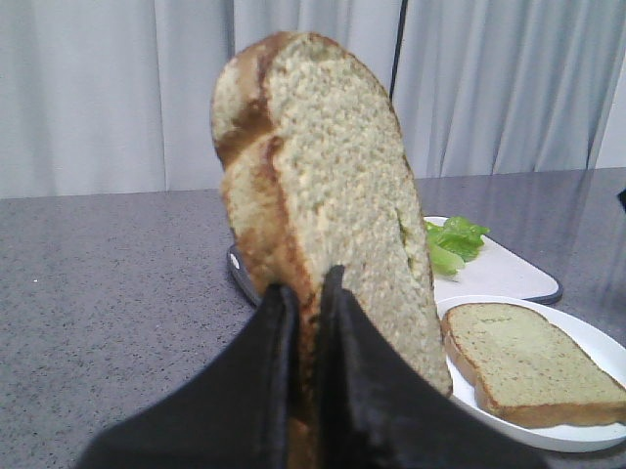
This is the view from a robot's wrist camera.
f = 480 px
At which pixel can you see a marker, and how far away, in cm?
There isn't a marker in this view.
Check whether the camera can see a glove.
no
Quick one: pixel (294, 300) nearer the lens than pixel (23, 55)?
yes
checking depth order, pixel (391, 418) or the bread seen at (323, 216) nearer the camera?
pixel (391, 418)
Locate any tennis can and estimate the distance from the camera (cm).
I can't tell, because I don't see any tennis can.
